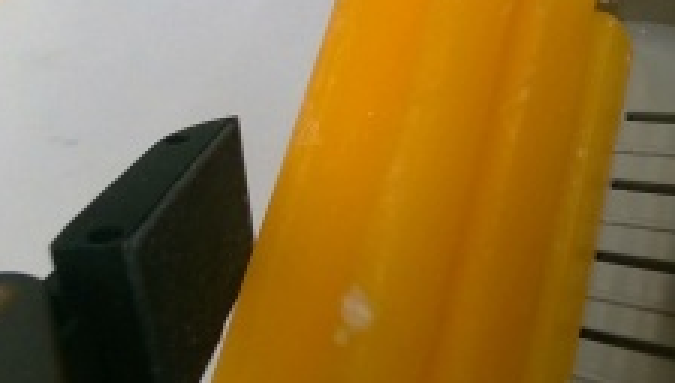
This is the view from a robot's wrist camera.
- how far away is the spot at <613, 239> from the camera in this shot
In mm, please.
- Somewhere near 138 mm.
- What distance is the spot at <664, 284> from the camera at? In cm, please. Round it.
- Approximately 13 cm.
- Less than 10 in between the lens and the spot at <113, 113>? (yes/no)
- yes
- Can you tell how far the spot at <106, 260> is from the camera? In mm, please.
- Estimated at 74 mm.
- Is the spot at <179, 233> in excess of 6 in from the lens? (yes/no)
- no
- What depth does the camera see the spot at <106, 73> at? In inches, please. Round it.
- 9 in.
